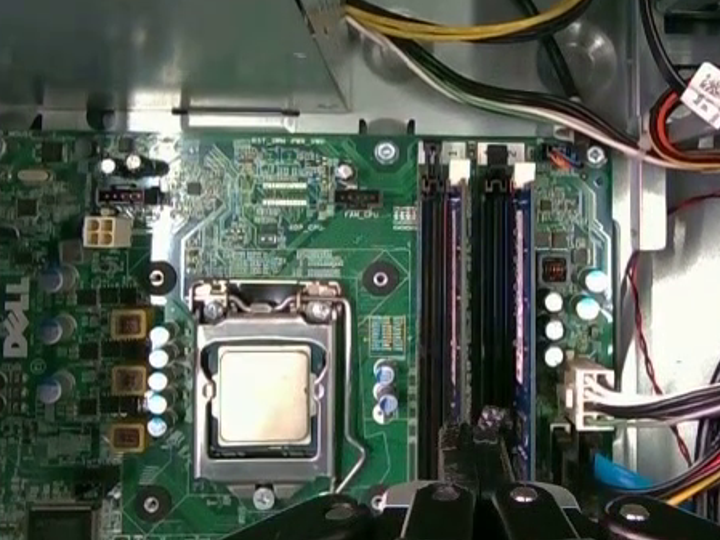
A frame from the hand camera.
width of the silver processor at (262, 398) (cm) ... 3.1
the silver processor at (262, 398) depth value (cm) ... 20.8
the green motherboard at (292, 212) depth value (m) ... 0.218
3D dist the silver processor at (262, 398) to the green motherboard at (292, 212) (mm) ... 62
